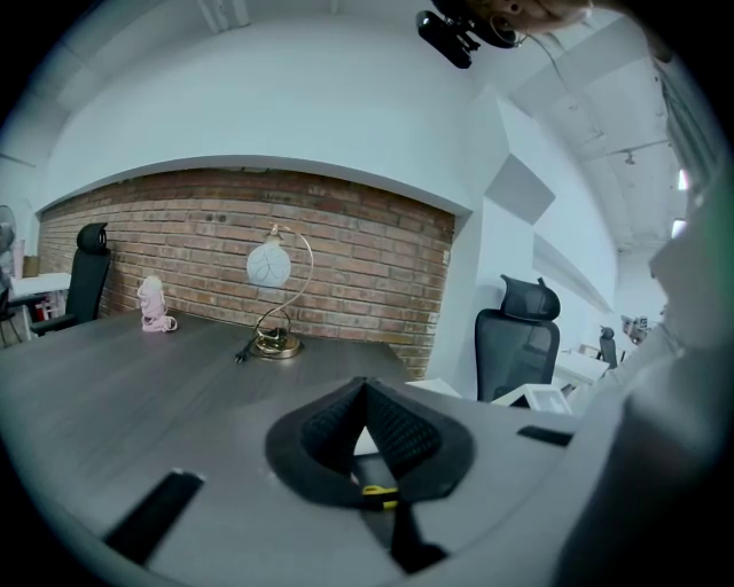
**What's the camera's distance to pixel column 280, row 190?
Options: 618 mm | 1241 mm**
618 mm

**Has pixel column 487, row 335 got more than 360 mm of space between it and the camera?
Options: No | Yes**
Yes

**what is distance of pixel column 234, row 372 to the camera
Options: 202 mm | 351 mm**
351 mm

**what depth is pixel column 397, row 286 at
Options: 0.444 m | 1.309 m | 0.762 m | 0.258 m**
0.762 m

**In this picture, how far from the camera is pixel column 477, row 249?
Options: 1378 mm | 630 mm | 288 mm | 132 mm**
630 mm

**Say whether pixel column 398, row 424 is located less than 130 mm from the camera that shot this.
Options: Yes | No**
Yes

